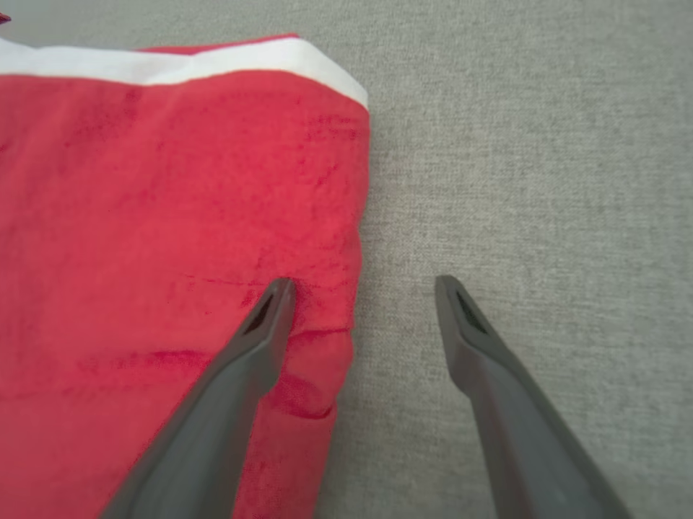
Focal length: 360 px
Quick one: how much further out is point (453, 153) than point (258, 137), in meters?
0.025 metres
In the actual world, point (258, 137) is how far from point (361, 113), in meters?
0.033 metres
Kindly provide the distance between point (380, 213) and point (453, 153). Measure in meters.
0.035 metres
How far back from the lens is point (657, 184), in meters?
0.110 metres
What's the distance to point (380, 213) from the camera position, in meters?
0.130 metres
